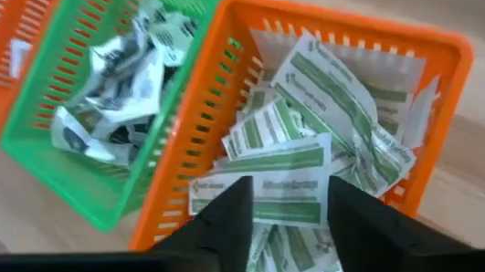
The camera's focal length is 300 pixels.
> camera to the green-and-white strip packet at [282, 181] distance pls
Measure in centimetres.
12.3
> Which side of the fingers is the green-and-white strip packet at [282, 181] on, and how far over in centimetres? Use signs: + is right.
-0.3
